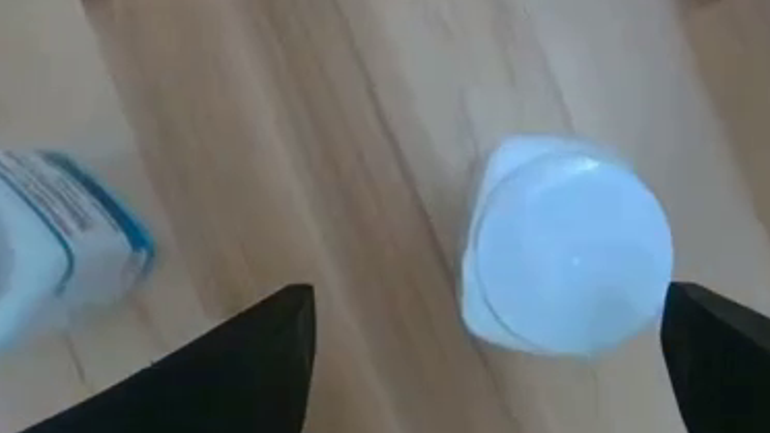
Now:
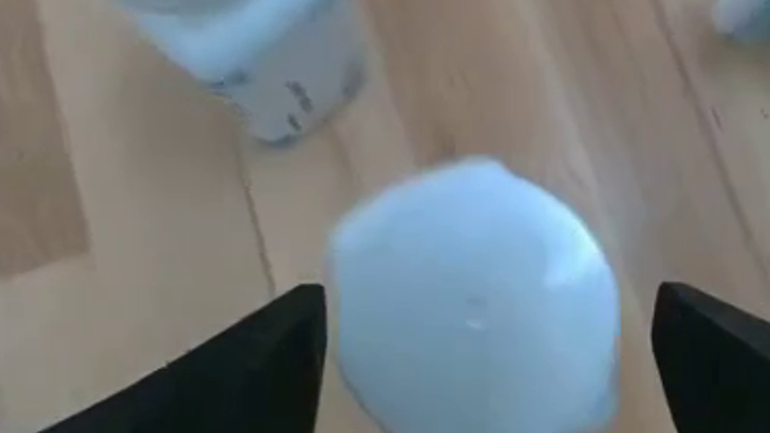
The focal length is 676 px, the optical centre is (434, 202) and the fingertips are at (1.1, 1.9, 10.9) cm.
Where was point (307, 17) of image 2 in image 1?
[52, 293]
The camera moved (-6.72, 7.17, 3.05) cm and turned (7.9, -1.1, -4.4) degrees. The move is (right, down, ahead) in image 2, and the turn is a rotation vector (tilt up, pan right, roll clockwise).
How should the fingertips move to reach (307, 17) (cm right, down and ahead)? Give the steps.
Match in image 1: (52, 293)
Lens distortion: small
With the camera's turn undone = (52, 293) rotated by (-7.9, 1.1, 4.4) degrees = (50, 359)
Disparity in y = 359 − 17 = 342 px
Pixels from centre = 359 − 202 = 157 px
Depth = (focal length × move down − pixels from centre × move ahead) / disparity = (676 × 7.17 − 157 × 3.05) / 342 = (4846.92 − 478.85) / 342 = 4368.07 / 342 = 12.8 cm
Right of the camera = (x − centre x) × depth / focal length = (307 − 434) × 12.8 / 676 = -2.4 cm
Down from the camera = (y − centre y) × depth / focal length = (17 − 202) × 12.8 / 676 = -3.5 cm
Offset = (right, down, depth) − fingertips = (-2.4, -3.5, 12.8) − (1.1, 1.9, 10.9) = (-3.5, -5.4, 1.9) cm
Would the fingertips close on that exact spot? no
